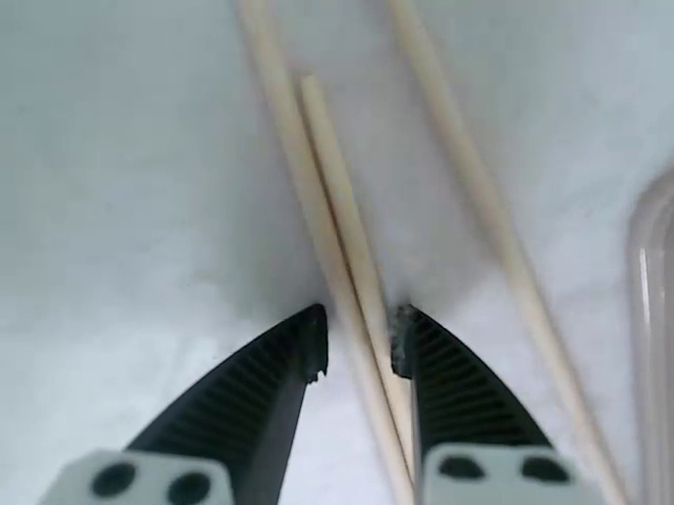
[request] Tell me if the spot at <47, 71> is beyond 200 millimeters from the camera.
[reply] no
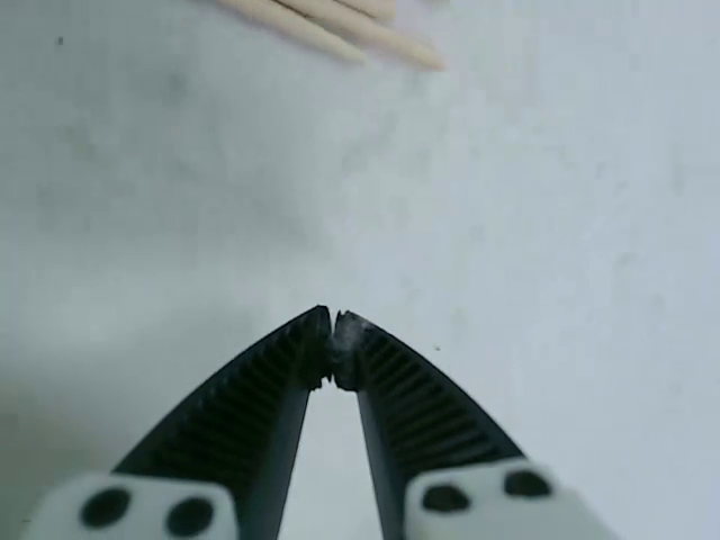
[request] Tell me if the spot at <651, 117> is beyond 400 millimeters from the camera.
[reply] no
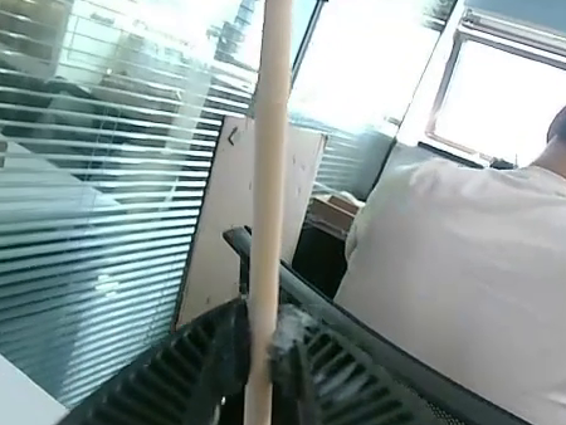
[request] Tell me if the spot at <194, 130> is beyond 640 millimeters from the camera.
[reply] yes
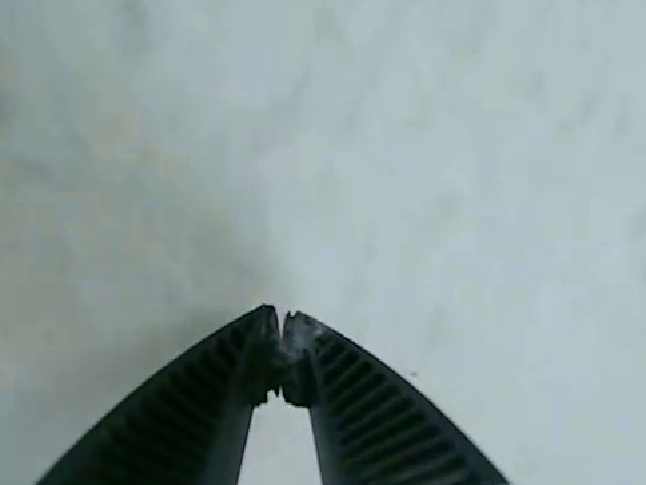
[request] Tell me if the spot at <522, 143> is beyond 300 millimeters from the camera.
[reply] no
